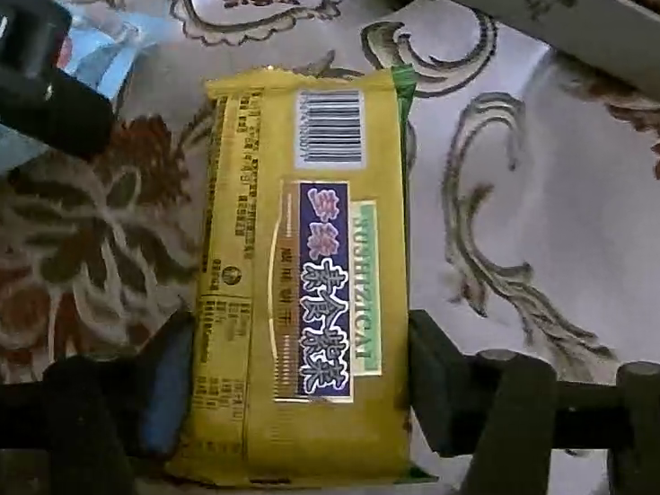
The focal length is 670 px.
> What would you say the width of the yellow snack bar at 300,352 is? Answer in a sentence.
A gripper closing on the yellow snack bar at 300,352 needs an opening of about 44 millimetres.
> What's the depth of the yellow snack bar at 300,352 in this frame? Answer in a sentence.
From the viewpoint of this photo, the yellow snack bar at 300,352 is 132 millimetres away.
